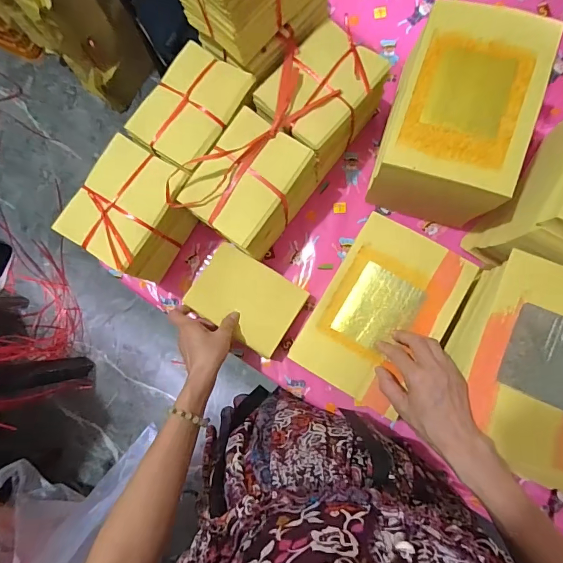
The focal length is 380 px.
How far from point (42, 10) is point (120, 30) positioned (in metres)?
0.263

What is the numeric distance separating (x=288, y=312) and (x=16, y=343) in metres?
0.952

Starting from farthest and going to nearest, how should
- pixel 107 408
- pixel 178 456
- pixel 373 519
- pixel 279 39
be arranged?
pixel 107 408 > pixel 279 39 > pixel 178 456 > pixel 373 519

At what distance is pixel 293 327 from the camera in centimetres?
60.7

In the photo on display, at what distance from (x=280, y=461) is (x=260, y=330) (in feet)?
0.686

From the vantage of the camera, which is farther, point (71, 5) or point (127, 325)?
point (127, 325)

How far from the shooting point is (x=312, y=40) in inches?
21.51

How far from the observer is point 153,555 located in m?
0.367

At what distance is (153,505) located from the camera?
38.7cm

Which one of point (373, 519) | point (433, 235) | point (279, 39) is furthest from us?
point (433, 235)

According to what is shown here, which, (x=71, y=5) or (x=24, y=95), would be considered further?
(x=24, y=95)

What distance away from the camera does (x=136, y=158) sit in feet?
1.746

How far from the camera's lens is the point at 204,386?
18.89 inches

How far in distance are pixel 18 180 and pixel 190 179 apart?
4.278 feet

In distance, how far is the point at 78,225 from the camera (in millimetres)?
521

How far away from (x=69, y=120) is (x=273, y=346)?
143.3 centimetres

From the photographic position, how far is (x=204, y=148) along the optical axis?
1.762 ft

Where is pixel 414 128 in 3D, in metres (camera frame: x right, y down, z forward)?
(0.167, -0.192, 0.481)

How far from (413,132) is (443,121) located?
3.9cm

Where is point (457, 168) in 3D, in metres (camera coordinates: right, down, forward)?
(0.215, -0.137, 0.468)

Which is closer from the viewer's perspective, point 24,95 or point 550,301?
point 550,301

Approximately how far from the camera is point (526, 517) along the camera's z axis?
353mm

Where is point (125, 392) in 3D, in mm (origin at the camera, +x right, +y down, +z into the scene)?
(-561, 399, 1382)
